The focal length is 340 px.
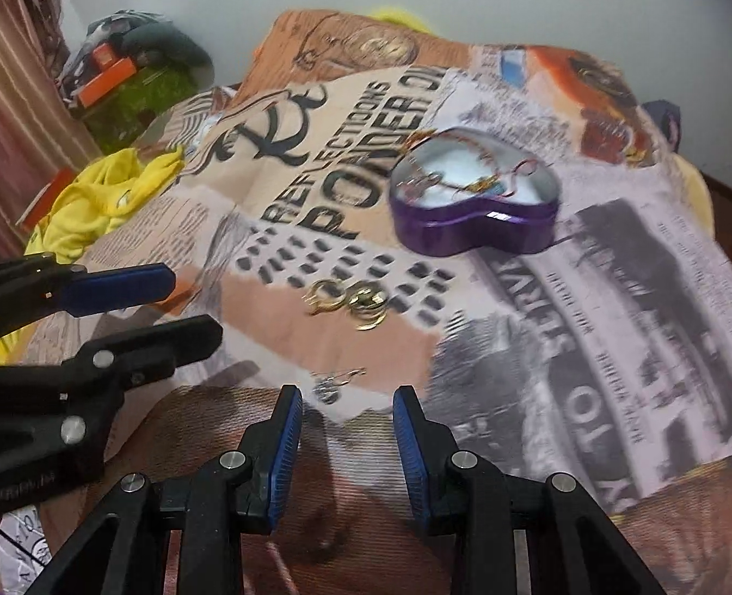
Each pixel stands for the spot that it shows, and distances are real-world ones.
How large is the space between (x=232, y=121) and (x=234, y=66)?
4.075 ft

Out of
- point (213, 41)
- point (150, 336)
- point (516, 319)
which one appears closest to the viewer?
point (150, 336)

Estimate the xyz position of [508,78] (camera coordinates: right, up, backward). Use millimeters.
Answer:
(259, 391, -469)

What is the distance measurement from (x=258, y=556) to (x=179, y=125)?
112.2 centimetres

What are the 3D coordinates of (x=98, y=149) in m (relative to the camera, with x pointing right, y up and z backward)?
(-1.376, 0.809, -1.212)

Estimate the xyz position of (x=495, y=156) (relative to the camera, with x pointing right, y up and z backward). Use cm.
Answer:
(8.6, 9.2, -19.5)

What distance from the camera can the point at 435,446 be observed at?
0.271 ft

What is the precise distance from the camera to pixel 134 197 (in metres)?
0.422

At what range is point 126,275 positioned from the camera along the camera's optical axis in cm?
11.8

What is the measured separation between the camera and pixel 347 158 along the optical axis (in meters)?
0.238

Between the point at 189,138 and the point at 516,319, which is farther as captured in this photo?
the point at 189,138

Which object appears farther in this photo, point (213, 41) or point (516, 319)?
point (213, 41)

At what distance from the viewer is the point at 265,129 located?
0.273m

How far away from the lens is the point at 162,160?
50.5 centimetres

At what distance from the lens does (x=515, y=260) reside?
17.1cm

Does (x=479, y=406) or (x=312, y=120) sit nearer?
(x=479, y=406)

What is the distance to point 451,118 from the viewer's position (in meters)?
0.254

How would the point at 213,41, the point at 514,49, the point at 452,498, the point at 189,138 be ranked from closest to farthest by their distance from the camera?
the point at 452,498
the point at 514,49
the point at 189,138
the point at 213,41

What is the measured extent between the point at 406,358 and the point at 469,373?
0.094 feet

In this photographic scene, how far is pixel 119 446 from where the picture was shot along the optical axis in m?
0.112

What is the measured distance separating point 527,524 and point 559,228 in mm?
177

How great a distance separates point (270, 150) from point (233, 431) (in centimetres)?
23.3
